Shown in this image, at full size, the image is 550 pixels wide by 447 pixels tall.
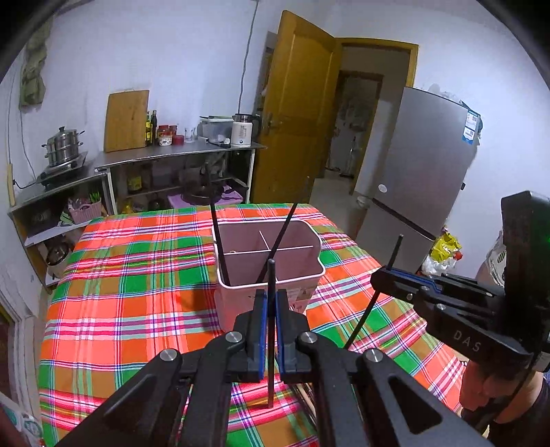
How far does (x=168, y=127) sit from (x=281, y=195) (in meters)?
1.218

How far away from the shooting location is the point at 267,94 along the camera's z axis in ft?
4.362

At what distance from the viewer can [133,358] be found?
22.0 cm

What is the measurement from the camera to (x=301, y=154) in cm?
191.4

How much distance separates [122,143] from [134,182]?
1.023 ft

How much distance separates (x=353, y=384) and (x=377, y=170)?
3.208 m

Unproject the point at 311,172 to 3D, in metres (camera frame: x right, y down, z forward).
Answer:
(0.425, -0.737, 2.170)

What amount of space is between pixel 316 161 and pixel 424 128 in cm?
137.3

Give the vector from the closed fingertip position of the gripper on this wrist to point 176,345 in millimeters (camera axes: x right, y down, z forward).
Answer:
(-141, 118, 130)

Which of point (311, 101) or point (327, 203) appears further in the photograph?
point (327, 203)

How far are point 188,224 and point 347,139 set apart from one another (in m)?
3.880

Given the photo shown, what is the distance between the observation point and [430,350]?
11.34 inches

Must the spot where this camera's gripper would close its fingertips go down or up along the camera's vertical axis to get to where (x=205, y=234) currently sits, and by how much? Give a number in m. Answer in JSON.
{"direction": "up", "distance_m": 0.050}

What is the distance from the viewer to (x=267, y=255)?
0.293 meters

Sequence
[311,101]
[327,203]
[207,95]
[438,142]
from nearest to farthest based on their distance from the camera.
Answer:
[438,142], [207,95], [311,101], [327,203]

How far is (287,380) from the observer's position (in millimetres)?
68

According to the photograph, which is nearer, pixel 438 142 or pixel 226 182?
pixel 438 142

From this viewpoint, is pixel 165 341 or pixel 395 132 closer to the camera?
pixel 165 341

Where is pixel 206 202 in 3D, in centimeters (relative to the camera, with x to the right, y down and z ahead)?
(-46.3, -27.0, 141.9)

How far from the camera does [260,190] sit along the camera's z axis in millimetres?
1811

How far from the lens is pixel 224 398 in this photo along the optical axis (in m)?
0.051

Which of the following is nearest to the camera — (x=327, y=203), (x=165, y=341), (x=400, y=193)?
(x=165, y=341)

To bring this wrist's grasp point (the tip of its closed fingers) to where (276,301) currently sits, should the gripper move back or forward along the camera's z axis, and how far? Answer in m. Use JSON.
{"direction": "back", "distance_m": 0.021}

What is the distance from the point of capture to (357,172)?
9.832 ft

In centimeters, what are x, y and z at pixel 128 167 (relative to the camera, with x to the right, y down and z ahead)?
(-101.8, -51.3, 117.6)

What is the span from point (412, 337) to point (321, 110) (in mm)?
2052

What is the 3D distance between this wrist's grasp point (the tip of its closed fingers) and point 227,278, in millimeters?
158
